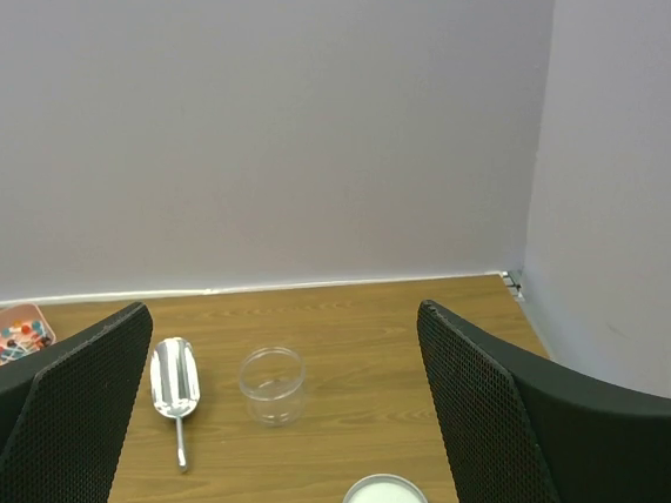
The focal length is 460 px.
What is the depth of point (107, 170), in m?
0.774
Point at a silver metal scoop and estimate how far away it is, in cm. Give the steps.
Pixel: (174, 383)
Opposite edges: (156, 408), (198, 402)
Size in pixels = √((198 - 156)² + (408 - 402)²) = 42 px
Actual size ≈ 5.2 cm
Depth = focal length · actual size / size in pixels = 460 · 5.2 / 42 = 57.0 cm
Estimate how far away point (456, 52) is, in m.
0.648
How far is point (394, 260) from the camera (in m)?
0.818
